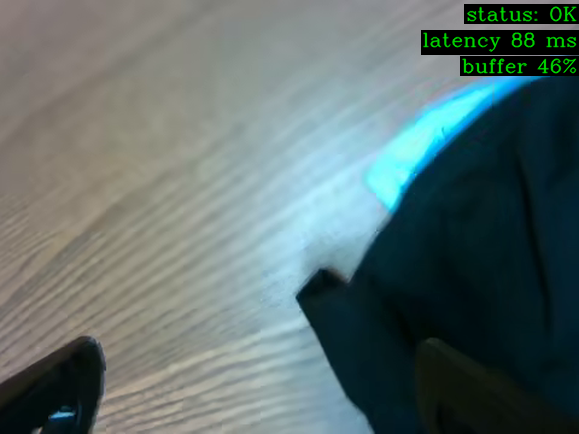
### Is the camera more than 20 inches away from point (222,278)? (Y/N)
N

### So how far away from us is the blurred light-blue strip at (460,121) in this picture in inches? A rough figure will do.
About 8 inches.

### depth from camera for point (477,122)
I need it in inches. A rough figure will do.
Approximately 8 inches.

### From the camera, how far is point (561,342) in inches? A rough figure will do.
7 inches from the camera.

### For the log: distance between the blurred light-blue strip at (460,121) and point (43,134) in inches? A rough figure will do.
It's about 11 inches.

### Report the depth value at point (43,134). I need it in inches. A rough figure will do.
I'd estimate 11 inches.

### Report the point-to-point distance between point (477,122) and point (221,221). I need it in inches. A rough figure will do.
It comes to 6 inches.

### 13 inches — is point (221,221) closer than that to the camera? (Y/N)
Y

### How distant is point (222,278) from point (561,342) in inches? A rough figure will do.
approx 7 inches

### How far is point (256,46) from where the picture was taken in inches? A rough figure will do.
Depth: 10 inches.

